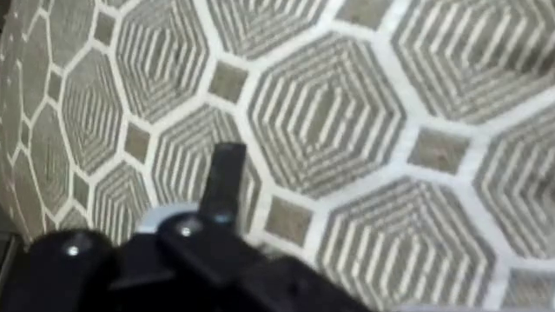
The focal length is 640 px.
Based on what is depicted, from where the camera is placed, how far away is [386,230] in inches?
7.09

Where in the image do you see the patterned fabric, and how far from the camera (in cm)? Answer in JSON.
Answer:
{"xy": [323, 102], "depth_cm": 18.7}

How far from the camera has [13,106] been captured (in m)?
0.318

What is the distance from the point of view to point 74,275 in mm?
102

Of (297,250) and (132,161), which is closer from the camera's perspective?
(297,250)

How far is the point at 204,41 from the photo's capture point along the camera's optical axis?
212mm

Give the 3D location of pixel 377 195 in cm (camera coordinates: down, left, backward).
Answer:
(1.1, -2.8, -18.1)

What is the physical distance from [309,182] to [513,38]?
7.0 cm

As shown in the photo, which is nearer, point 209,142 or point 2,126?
point 209,142

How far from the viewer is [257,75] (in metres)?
0.199

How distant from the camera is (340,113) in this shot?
0.607ft

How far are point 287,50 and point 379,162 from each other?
0.146ft

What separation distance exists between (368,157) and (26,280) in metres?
0.105

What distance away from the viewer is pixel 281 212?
194 mm

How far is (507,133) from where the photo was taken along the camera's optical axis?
168 mm

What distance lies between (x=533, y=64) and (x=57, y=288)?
0.128m

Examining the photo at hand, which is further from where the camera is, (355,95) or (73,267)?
(355,95)

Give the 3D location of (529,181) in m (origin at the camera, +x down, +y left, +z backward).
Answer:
(0.006, -0.066, -0.168)
